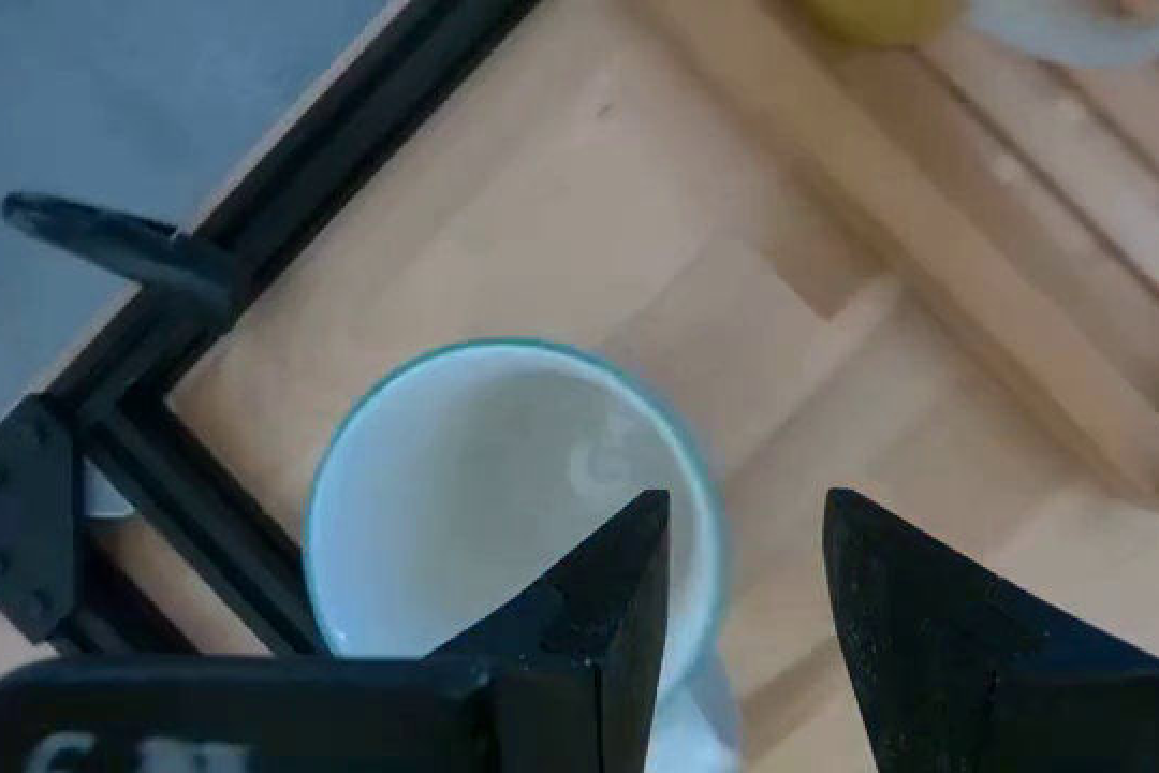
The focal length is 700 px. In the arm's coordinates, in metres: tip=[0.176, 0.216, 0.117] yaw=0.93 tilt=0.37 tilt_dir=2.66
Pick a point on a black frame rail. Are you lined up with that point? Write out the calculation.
Black frame rail: pixel (138, 460)
Going straight down, the gripper lands at: (735, 456)
Gap right in the picture ≈ -0.207 m
Gap up in the picture ≈ -0.001 m
Picture right, in the arm's axes = (cos(yaw), sin(yaw)) = (cos(0.93), sin(0.93)) = (0.598, 0.802)
Picture up, in the arm's axes = (-sin(yaw), cos(yaw)) = (-0.802, 0.598)
Move = gap right * picture right + gap up * picture up = -0.207 * (0.598, 0.802) + (-0.001) * (-0.802, 0.598) = (-0.123, -0.167) m
New position = tip + move = (0.176, 0.216) + (-0.123, -0.167) = (0.053, 0.049) m
Distance to move = sqrt((-0.123)^2 + (-0.167)^2) = 0.207 m
Lined up (within 0.02 m)? 0.207 >= 0.02, so no
